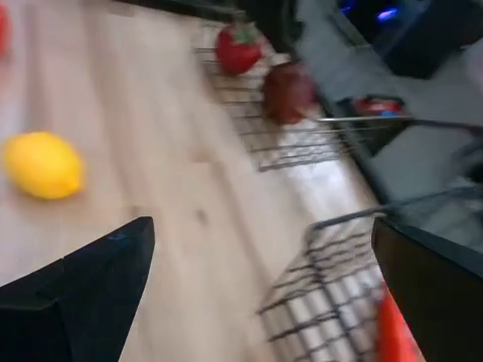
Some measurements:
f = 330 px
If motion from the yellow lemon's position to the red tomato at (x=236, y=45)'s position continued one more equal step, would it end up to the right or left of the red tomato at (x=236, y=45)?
Right

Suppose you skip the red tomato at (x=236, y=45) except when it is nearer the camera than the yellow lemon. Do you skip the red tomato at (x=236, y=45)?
Yes

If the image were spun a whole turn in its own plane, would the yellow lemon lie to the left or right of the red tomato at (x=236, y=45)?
Left

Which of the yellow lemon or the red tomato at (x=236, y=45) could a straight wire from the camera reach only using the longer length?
The red tomato

